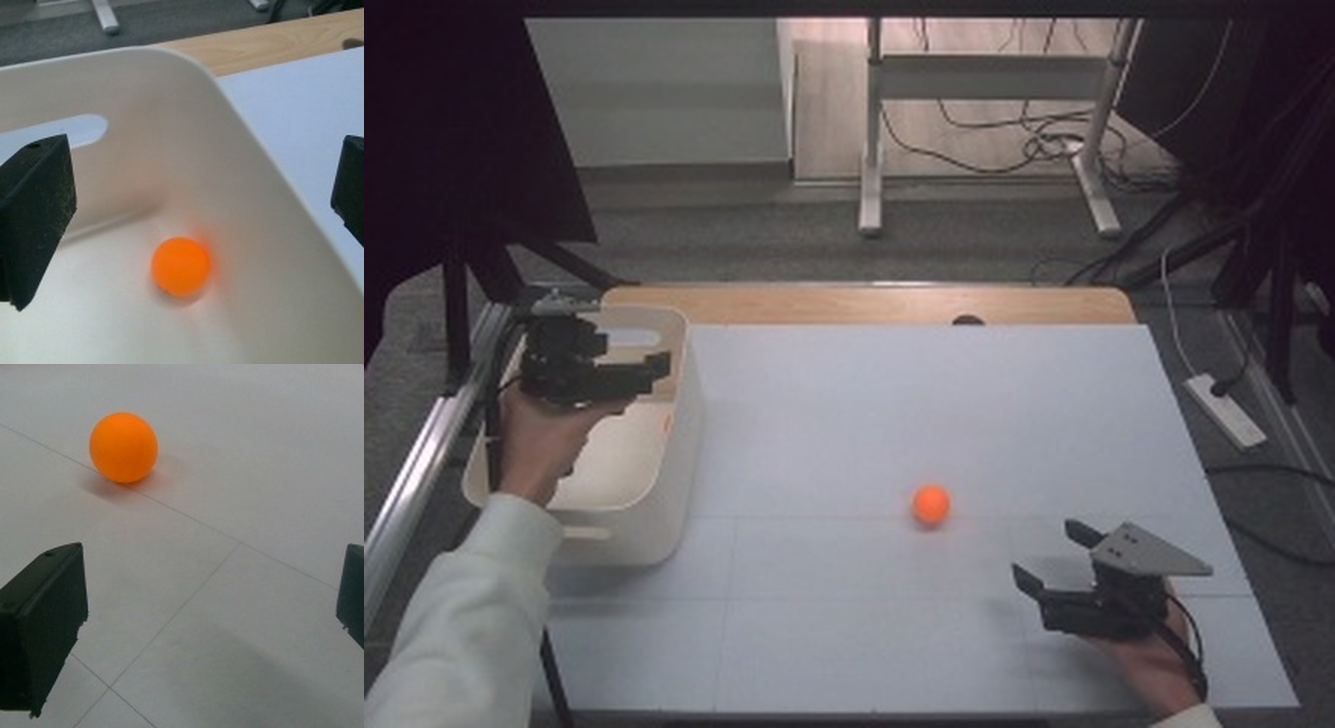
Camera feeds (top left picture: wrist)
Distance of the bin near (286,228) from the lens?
14 cm

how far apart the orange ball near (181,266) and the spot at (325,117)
24 cm

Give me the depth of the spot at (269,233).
15 cm

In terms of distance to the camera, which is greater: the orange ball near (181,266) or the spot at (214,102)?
the orange ball near (181,266)

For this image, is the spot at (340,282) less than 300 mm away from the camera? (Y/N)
Y

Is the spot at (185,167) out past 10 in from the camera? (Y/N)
N

